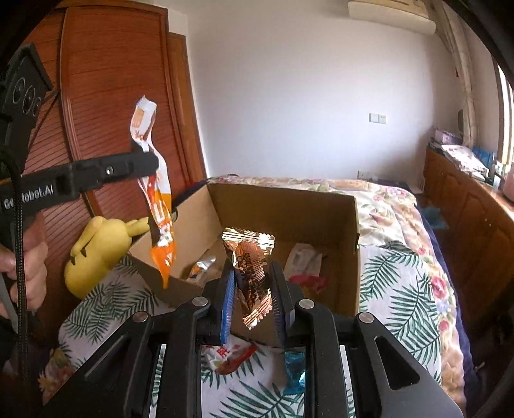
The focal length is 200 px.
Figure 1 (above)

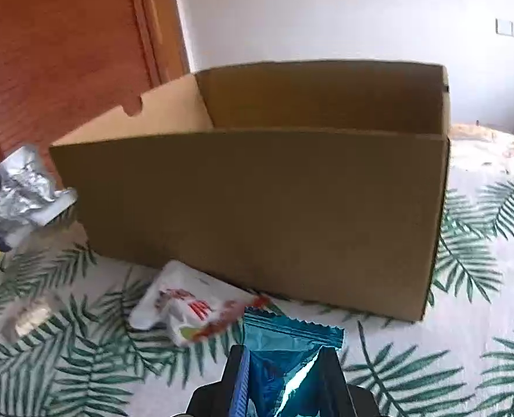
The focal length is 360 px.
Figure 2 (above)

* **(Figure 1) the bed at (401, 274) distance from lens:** 11.2 inches
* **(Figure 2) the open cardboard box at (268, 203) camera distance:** 8.0 inches
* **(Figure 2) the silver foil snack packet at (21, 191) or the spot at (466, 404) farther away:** the silver foil snack packet at (21, 191)
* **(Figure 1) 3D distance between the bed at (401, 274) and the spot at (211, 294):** 14.7 inches
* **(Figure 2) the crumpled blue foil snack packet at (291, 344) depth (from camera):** 4.3 inches
